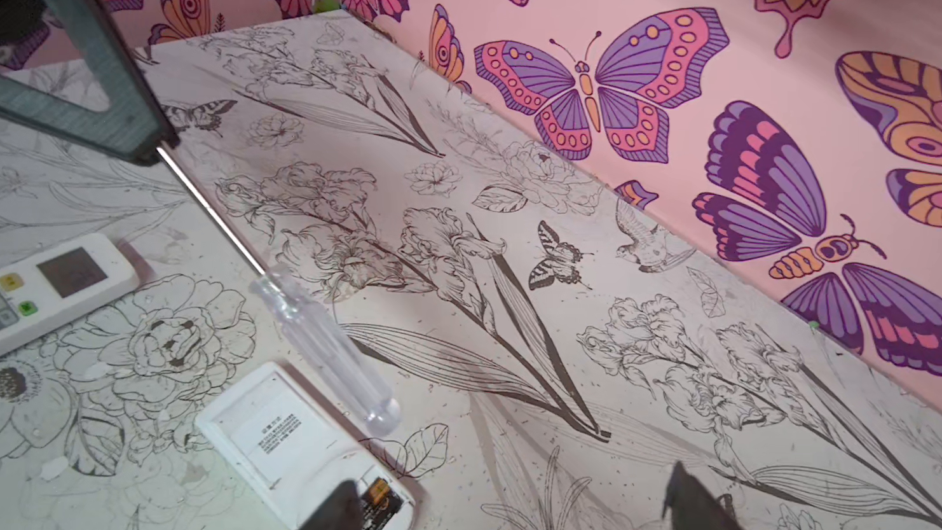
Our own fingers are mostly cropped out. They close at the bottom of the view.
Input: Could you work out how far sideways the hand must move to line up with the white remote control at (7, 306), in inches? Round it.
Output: 13 inches left
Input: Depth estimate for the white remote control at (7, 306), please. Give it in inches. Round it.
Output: 11 inches
